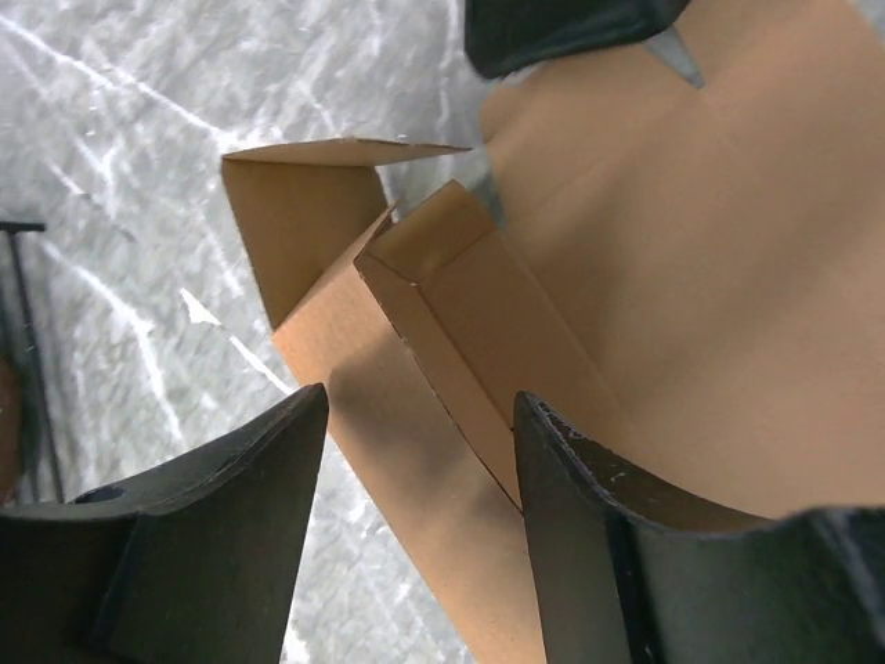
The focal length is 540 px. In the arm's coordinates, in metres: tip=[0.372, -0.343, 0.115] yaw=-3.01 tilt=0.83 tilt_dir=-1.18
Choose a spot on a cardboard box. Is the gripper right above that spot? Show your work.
Cardboard box: pixel (681, 280)
Going straight down, the gripper lands at: (419, 399)
Offset right in the image ≈ 0.079 m
Offset up in the image ≈ 0.035 m
Image right, in the arm's axes = (cos(yaw), sin(yaw)) = (cos(-3.01), sin(-3.01)) = (-0.991, -0.131)
Image up, in the arm's axes = (-sin(yaw), cos(yaw)) = (0.131, -0.991)
Move = offset right × image right + offset up × image up = 0.079 × (-0.991, -0.131) + 0.035 × (0.131, -0.991) = (-0.074, -0.045) m
Target = tip + move = (0.372, -0.343) + (-0.074, -0.045) = (0.298, -0.388) m
Distance to move = √((-0.074)² + (-0.045)²) = 0.087 m
Lined up (within 0.02 m)? 0.087 ≥ 0.02, so no
